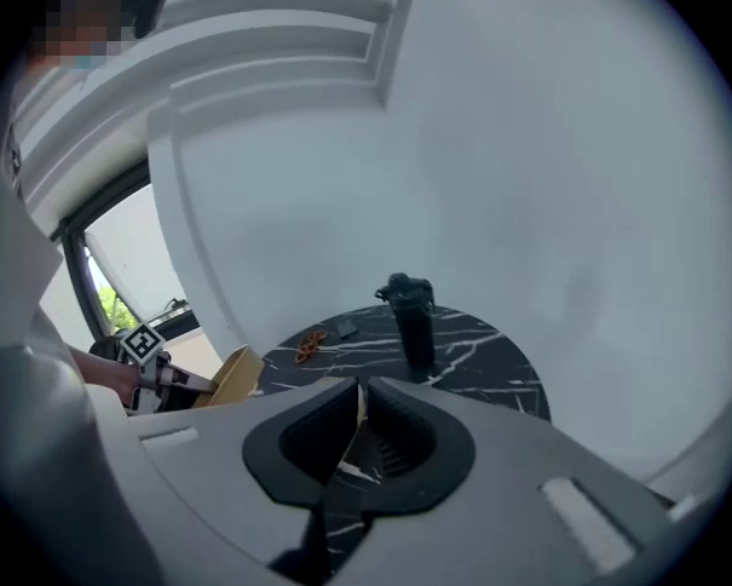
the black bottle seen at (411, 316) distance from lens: 35.1 centimeters
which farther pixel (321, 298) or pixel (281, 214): pixel (321, 298)
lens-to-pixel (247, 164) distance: 51.2 centimeters
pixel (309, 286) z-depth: 72.1 centimeters
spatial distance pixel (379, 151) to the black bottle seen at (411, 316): 76.4 centimeters
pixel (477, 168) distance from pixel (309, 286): 73.9 centimeters
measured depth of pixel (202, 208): 48.5 centimeters
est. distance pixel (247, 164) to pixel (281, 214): 23.8 centimeters
